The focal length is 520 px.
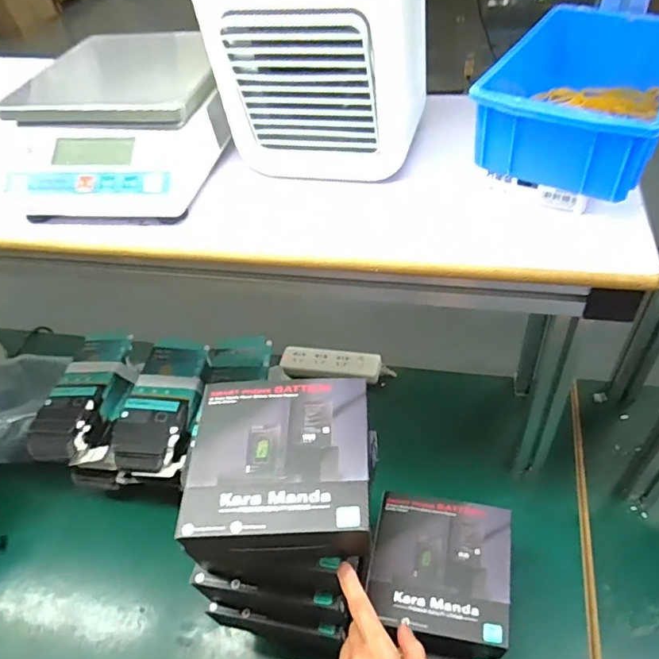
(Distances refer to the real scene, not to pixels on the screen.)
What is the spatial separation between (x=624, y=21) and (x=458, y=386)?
580mm

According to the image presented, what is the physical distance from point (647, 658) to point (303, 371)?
0.652 metres

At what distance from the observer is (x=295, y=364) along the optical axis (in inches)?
37.55

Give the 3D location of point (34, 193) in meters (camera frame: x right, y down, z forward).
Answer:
(-0.254, -0.117, 0.483)

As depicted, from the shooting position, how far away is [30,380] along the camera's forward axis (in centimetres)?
98.2

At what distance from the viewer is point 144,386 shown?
76.4cm

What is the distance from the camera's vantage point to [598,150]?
13.72 inches

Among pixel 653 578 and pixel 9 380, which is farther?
pixel 9 380

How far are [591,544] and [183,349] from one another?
26.00 inches

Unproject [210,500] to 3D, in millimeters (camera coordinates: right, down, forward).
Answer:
(-101, 148, 448)

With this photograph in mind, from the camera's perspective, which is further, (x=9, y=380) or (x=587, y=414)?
(x=9, y=380)

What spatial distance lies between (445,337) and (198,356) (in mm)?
687

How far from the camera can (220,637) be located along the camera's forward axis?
27.18 inches

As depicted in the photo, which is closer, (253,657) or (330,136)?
(330,136)

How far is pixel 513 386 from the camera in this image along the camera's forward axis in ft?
2.882

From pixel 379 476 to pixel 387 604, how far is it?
31.6 cm

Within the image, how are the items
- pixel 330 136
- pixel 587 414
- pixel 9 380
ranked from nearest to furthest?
pixel 330 136 → pixel 587 414 → pixel 9 380

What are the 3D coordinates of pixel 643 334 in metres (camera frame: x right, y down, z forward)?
(0.475, 0.008, 0.736)

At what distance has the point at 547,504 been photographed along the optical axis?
0.743 m

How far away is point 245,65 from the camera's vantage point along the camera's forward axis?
0.434 metres

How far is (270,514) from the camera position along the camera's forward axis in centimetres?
43.6

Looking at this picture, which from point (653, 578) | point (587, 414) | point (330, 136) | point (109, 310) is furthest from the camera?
point (109, 310)

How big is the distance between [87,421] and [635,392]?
85.3 centimetres
